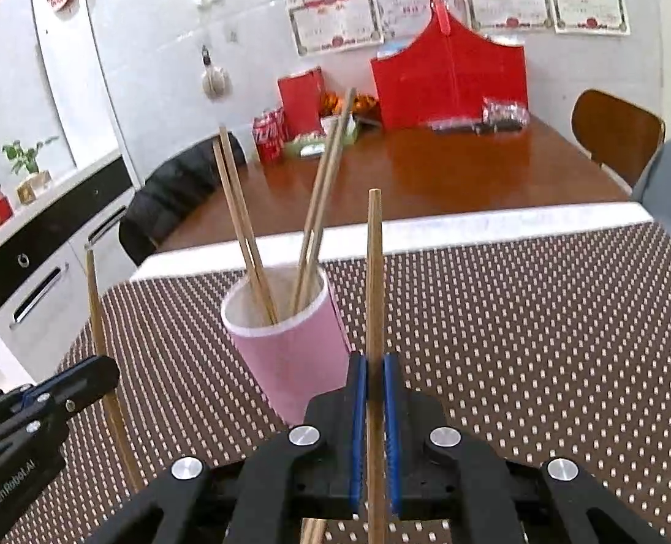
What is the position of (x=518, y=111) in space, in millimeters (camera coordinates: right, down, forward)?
(453, -410, 811)

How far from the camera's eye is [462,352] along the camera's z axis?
0.304 meters

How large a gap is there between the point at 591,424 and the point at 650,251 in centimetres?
25.5

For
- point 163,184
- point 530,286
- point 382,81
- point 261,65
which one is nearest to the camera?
point 530,286

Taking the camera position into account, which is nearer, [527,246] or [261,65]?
[527,246]

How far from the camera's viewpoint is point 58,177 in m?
1.312

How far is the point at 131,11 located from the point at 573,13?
5.003ft

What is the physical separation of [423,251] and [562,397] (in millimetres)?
248

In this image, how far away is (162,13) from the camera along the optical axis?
1011 millimetres

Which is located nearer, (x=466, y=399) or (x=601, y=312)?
(x=466, y=399)

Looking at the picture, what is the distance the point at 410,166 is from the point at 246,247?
19.67 inches

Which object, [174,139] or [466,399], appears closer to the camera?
[466,399]

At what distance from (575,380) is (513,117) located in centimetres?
77.6

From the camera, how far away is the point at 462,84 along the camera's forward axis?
0.850m

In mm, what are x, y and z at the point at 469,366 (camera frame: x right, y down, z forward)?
(109, 78, 290)

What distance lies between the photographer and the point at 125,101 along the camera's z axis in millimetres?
1232

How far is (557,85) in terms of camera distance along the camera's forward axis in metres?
0.935

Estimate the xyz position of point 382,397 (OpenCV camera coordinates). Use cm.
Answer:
(1.4, 4.0, 11.6)

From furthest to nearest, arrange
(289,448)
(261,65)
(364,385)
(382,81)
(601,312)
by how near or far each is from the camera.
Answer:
(261,65), (382,81), (601,312), (364,385), (289,448)

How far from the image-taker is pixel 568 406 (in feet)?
0.754

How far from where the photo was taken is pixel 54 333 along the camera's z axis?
3.260 ft

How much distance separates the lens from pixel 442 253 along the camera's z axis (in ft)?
1.408

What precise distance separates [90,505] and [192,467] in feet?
1.049
